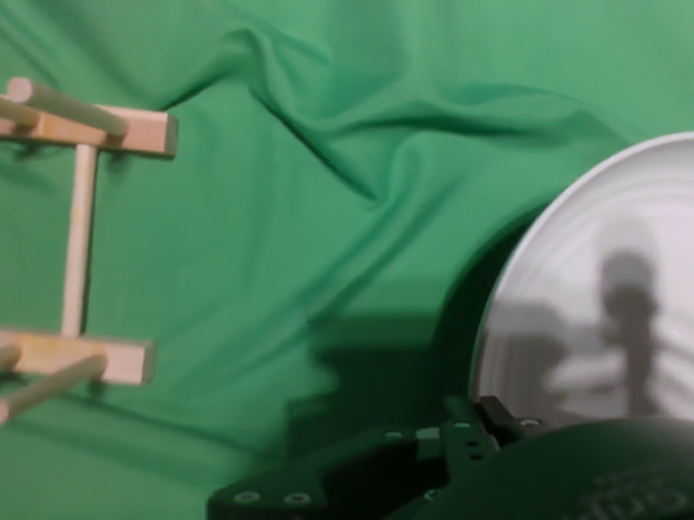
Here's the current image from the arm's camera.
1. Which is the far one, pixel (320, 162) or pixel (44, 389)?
pixel (320, 162)
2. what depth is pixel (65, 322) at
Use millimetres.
327
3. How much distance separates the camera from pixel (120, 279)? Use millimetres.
336
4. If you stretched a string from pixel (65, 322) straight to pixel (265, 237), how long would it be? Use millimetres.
106
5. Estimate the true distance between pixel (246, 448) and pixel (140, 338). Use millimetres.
79
